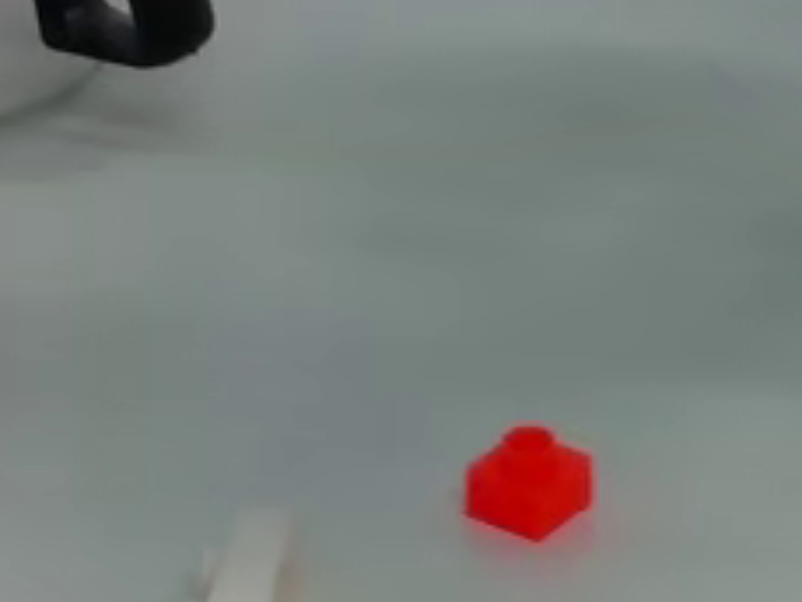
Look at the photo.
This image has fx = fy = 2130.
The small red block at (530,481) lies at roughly 14 in from the camera.
